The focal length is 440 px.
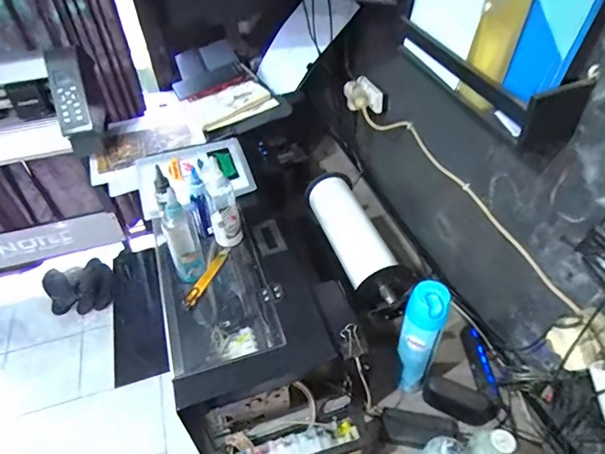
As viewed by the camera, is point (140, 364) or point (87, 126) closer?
point (140, 364)

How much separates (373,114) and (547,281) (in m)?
0.695

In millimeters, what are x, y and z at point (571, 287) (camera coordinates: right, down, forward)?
(486, 110, 790)

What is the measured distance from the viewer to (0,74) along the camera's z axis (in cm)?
126.3

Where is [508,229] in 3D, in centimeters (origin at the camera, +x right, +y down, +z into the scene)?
(42.3, 0.5, 89.9)

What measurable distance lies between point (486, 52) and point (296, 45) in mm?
986

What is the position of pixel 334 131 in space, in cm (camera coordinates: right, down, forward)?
(10.3, -31.0, 141.0)

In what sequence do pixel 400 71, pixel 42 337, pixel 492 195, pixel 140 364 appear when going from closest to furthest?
pixel 140 364, pixel 492 195, pixel 400 71, pixel 42 337

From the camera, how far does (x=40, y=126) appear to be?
136.4 centimetres

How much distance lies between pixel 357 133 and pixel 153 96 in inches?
30.08

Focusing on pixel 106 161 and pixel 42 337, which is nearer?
pixel 106 161

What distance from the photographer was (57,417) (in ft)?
5.397

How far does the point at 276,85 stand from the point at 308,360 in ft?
4.054

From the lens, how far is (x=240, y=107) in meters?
1.247

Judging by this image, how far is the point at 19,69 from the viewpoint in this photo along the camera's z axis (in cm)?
122.7

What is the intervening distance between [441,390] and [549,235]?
347mm

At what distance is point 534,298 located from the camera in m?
0.879

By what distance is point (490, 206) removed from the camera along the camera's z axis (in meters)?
0.928

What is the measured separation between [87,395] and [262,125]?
1.238 meters

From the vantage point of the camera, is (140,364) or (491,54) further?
(140,364)

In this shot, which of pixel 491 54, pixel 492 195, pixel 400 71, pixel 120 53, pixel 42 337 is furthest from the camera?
pixel 42 337

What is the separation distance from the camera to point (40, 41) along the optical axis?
4.406 ft

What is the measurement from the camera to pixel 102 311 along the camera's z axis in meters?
1.916
